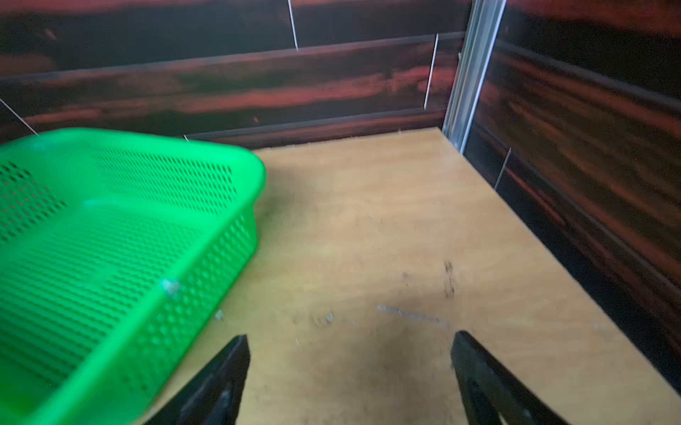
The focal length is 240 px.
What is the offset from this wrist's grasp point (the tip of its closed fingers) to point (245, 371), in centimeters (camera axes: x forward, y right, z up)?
(0.2, -4.1, -1.1)

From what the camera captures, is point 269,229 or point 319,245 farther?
point 269,229

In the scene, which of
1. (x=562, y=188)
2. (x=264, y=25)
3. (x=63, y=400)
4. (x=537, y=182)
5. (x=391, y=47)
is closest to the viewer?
(x=63, y=400)

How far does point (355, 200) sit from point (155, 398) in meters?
0.272

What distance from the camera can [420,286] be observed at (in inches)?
9.58

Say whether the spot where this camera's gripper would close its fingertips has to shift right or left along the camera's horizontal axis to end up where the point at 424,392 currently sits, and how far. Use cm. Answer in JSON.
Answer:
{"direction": "right", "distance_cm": 6.0}

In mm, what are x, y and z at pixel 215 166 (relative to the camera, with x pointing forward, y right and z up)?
(276, -151, 48)

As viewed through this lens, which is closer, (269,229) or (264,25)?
(269,229)

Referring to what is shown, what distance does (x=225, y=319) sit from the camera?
0.750 ft

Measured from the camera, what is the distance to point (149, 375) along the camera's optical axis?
17.1 centimetres

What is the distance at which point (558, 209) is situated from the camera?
0.293 m

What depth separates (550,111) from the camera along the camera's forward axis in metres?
0.294

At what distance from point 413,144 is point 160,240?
421 millimetres

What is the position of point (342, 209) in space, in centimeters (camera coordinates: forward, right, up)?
(32.9, -0.3, 0.1)

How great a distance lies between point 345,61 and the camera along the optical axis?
0.392m

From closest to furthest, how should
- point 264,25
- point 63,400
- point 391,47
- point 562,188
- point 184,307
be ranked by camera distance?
1. point 63,400
2. point 184,307
3. point 562,188
4. point 264,25
5. point 391,47

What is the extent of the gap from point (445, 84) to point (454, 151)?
4.63 inches

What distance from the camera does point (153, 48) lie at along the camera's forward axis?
0.354 m

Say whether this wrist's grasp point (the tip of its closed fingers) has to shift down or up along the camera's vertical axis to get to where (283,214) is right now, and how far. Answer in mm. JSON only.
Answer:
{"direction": "up", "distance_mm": 46}

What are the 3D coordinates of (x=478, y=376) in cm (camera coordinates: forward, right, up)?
(7.6, 4.3, -4.9)

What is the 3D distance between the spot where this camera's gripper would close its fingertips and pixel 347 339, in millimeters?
128

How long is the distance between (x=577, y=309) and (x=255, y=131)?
504mm

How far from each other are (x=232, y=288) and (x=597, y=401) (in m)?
0.317

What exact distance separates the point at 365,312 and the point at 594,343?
191 millimetres

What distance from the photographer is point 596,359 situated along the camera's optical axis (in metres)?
0.191

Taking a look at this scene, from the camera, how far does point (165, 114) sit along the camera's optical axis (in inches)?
16.37

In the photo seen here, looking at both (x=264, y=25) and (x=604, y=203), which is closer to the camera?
(x=604, y=203)
